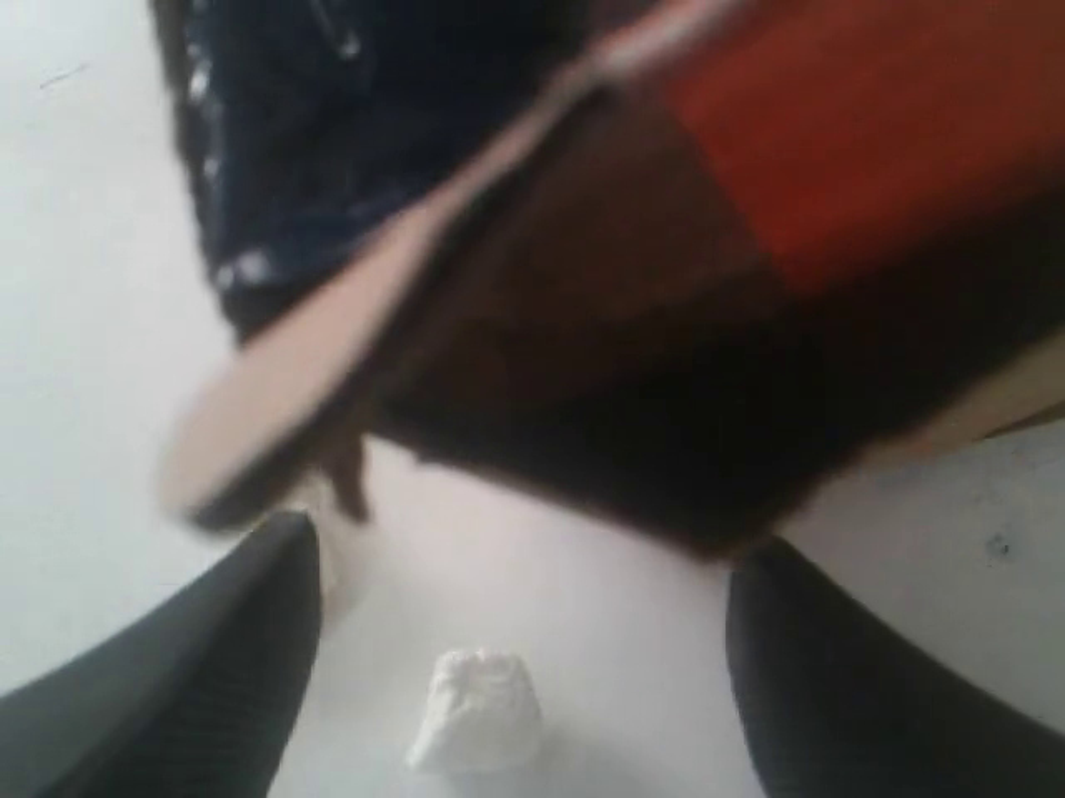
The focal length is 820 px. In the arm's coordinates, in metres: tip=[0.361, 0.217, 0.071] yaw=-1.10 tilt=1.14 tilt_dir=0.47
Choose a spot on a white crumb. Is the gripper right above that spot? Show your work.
White crumb: pixel (475, 714)
Spot straight below the gripper: (523, 697)
Offset right in the picture ≈ -0.009 m
Offset up in the picture ≈ -0.003 m
Picture right, in the arm's axes = (cos(yaw), sin(yaw)) = (cos(-1.10), sin(-1.10)) = (0.454, -0.891)
Picture up, in the arm's axes = (-sin(yaw), cos(yaw)) = (0.891, 0.454)
Move = offset right × picture right + offset up × picture up = -0.009 × (0.454, -0.891) + (-0.003) × (0.891, 0.454) = (-0.007, 0.007) m
Target = tip + move = (0.361, 0.217) + (-0.007, 0.007) = (0.354, 0.224) m
Distance to move = √((-0.007)² + 0.007²) = 0.010 m
Lined up (within 0.02 m)? 0.010 < 0.02, so yes
